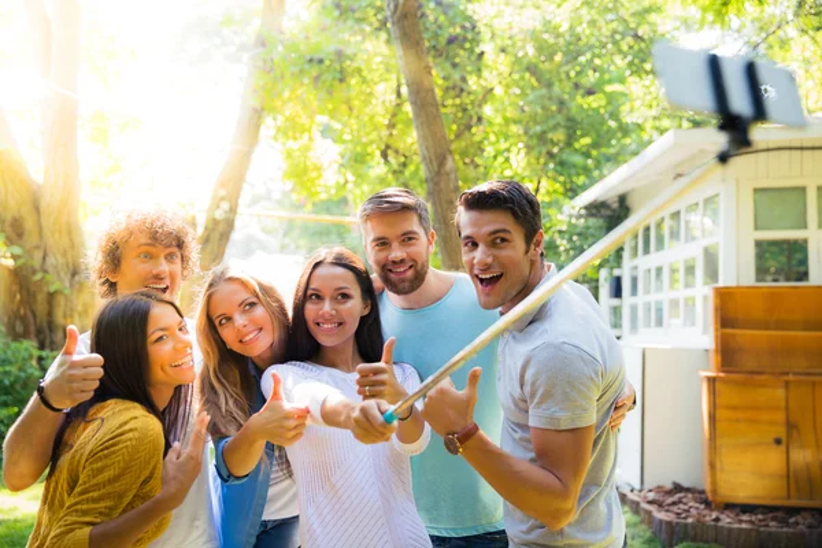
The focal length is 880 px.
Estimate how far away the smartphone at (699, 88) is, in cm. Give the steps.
Edge pixels: (655, 71), (800, 99)
Real span across the line of sight ≈ 26.4 cm
Span in the image = √((800 − 655)² + (99 − 71)²) = 148 px
Distance from the camera = focal length × real span / span in the image = 880 × 26.4 / 148 = 157.0 cm
